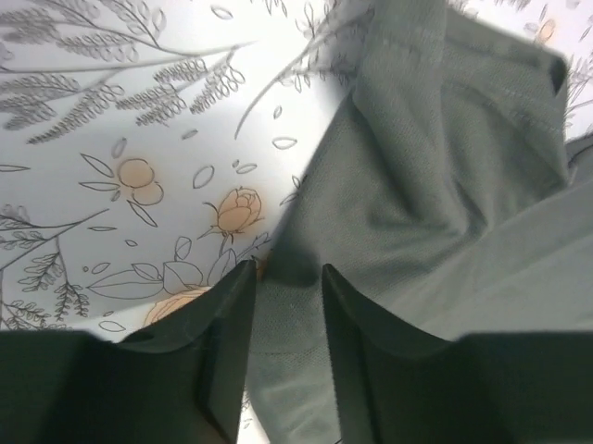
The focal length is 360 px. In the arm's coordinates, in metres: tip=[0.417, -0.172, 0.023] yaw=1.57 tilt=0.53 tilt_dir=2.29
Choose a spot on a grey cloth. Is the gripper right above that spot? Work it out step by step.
Grey cloth: at (437, 199)
Spot straight below the gripper: (281, 263)
Gap right in the image ≈ 0.065 m
Gap up in the image ≈ 0.023 m
Image right, in the arm's axes = (cos(yaw), sin(yaw)) = (cos(1.57), sin(1.57)) = (0.001, 1.000)
Image up, in the arm's axes = (-sin(yaw), cos(yaw)) = (-1.000, 0.001)
Move = gap right · image right + gap up · image up = 0.065 · (0.001, 1.000) + 0.023 · (-1.000, 0.001) = (-0.023, 0.065) m
New position = tip + move = (0.417, -0.172) + (-0.023, 0.065) = (0.394, -0.107) m
Length of the move = √((-0.023)² + 0.065²) = 0.069 m
Lined up (within 0.02 m)? 0.069 ≥ 0.02, so no
